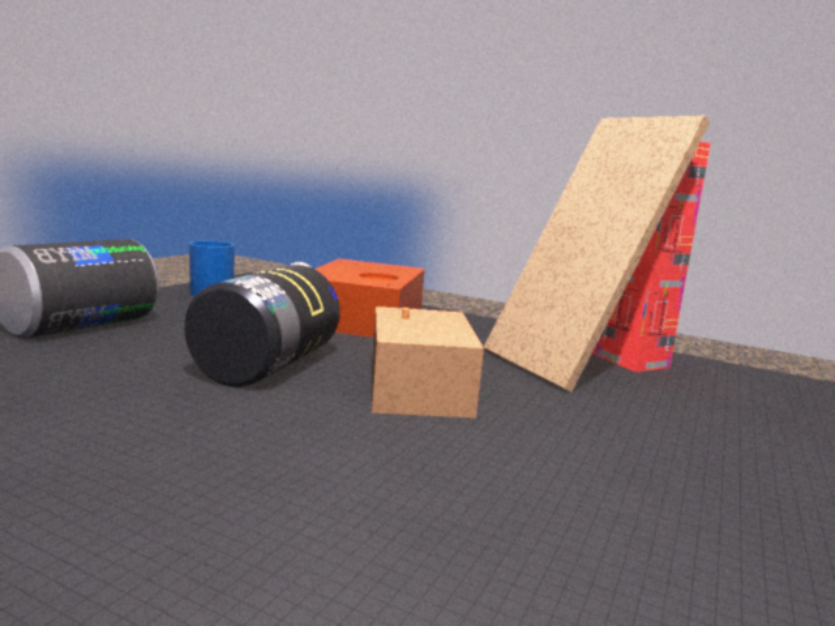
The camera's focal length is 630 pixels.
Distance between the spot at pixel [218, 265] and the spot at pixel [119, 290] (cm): 16.1
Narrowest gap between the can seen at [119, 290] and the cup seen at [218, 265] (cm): 9.6
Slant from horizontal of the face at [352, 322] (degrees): 90
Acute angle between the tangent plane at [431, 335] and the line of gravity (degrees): 90
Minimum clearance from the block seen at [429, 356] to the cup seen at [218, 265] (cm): 26.5
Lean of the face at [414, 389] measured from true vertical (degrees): 0
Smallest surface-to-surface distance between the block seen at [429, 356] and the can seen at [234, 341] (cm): 3.3
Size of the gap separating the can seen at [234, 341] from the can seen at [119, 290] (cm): 10.4
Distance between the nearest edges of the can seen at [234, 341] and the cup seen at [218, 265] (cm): 17.6
